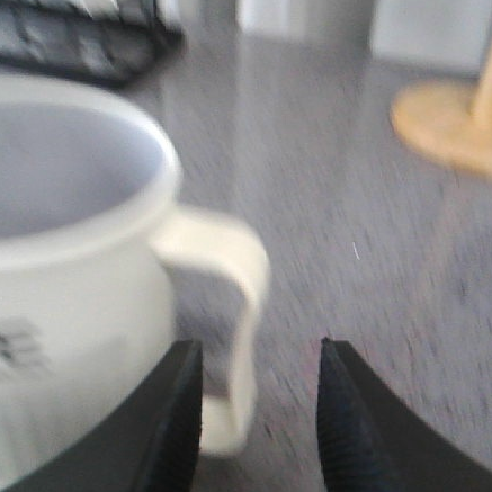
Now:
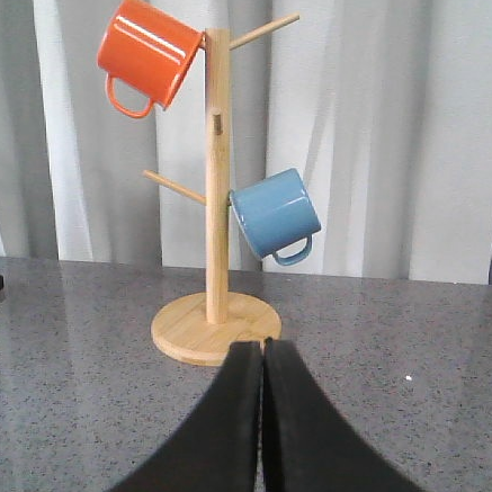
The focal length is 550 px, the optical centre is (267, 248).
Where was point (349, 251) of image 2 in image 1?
out of view
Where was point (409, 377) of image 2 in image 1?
out of view
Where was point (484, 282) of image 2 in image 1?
out of view
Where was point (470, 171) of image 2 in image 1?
out of view
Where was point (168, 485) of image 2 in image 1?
on the gripper
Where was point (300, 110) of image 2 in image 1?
out of view
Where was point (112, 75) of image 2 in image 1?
out of view
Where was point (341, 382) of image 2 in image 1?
out of view
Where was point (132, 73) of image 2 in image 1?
out of view
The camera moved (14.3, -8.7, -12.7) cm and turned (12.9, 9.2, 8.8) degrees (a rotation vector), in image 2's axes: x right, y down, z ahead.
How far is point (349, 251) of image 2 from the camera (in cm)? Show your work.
Same point in image 1: out of view, so can't triangulate
Estimated depth ≈ 69.1 cm
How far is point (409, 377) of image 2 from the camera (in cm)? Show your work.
Same point in image 1: out of view, so can't triangulate
Estimated depth ≈ 50.3 cm
